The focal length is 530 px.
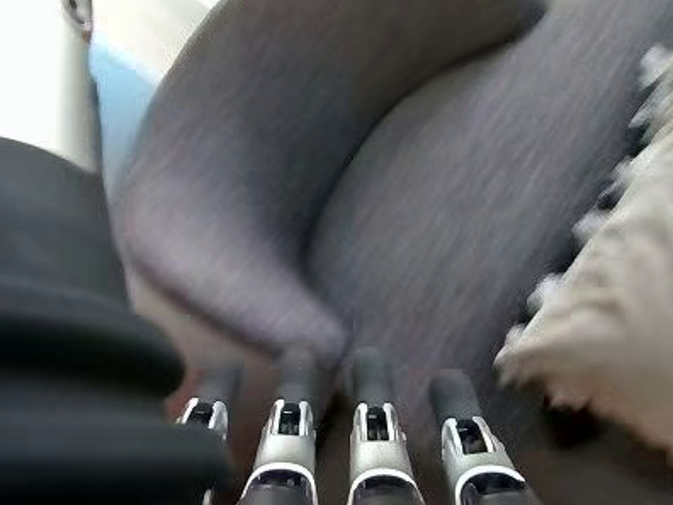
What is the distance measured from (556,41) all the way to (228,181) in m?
0.610

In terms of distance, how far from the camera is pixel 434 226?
71.1cm

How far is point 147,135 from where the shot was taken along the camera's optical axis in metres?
1.042

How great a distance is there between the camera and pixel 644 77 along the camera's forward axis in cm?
62.6

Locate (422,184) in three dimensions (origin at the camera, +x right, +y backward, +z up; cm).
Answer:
(12.7, -79.0, 10.3)

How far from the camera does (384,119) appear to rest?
1.075 meters

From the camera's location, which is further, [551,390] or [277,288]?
[277,288]

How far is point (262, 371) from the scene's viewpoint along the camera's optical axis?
2.480 ft

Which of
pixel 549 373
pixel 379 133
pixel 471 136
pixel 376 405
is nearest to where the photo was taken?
pixel 376 405

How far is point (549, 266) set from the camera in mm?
609

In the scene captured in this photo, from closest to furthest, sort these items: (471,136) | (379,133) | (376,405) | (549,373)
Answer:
(376,405) < (549,373) < (471,136) < (379,133)

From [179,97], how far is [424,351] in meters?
0.749

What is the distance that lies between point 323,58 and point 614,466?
2.797ft

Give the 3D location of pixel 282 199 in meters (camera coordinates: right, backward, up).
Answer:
(-0.111, -1.085, 0.112)

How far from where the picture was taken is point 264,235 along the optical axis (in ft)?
3.295

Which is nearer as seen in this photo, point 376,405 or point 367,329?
point 376,405

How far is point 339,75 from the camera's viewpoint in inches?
41.78

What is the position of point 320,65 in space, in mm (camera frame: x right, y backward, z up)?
(-33, -1054, 374)

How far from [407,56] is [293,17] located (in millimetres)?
233

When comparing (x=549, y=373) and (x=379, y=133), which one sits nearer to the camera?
(x=549, y=373)

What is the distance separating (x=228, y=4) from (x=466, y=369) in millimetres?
853

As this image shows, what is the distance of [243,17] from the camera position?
104.4 centimetres

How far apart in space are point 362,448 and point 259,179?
3.245 ft
